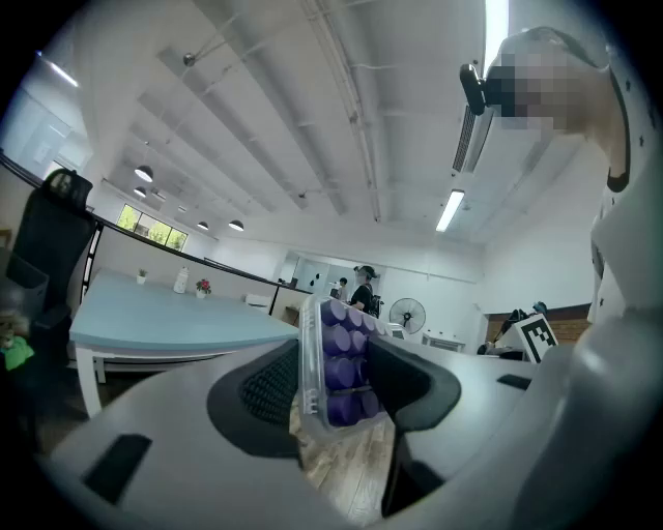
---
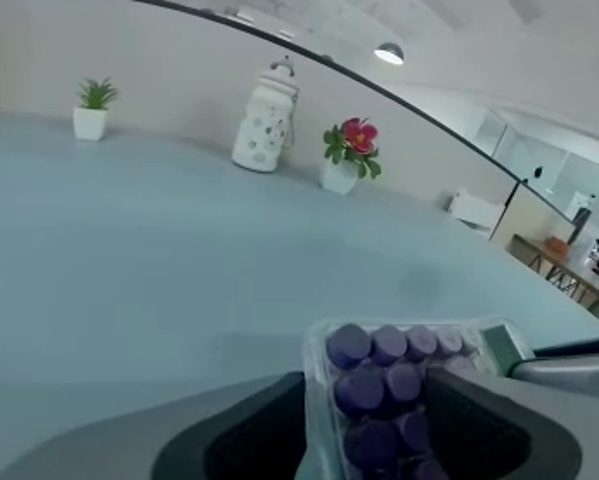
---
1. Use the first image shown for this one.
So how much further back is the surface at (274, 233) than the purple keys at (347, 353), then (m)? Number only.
5.33
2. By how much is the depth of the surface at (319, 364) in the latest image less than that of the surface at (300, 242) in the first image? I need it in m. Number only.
4.83
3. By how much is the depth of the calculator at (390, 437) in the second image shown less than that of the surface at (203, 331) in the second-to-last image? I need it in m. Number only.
0.42
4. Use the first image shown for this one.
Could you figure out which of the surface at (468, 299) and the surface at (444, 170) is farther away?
surface at (468, 299)
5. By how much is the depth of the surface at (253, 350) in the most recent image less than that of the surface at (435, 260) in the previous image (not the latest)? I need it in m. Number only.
3.30
